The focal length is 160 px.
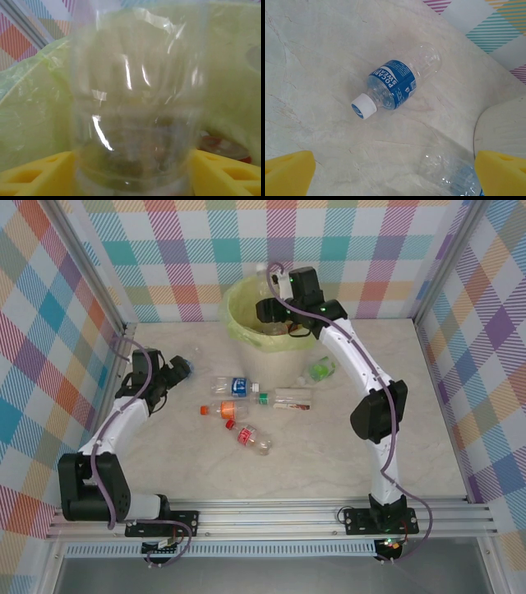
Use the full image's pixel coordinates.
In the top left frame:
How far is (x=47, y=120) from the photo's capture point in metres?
0.16

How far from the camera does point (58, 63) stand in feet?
0.49

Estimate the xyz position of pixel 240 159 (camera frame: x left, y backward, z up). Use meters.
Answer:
(-0.143, -0.203, -0.077)

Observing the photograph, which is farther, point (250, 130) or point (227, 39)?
point (250, 130)

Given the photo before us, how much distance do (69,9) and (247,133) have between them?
450 mm

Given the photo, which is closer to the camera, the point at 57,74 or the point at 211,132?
the point at 57,74

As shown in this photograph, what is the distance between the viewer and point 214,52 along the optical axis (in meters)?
0.16

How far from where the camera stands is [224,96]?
0.19 meters

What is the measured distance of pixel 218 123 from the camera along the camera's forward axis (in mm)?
235

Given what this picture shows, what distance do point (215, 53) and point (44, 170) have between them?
6.64 inches

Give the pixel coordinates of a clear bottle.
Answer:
(134, 101)

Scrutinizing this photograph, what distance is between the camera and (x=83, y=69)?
0.16 m

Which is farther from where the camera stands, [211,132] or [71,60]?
[211,132]

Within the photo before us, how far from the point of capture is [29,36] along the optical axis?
595 millimetres

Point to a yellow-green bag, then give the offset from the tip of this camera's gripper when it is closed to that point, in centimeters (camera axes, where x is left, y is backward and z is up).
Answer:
(36, 101), offset (8.7, -5.6, 3.2)

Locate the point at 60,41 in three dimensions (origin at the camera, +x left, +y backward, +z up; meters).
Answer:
(0.067, -0.155, 0.056)

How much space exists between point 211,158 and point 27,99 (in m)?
0.15

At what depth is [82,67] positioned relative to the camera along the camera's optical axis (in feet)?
0.52

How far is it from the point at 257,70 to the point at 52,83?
18.9cm
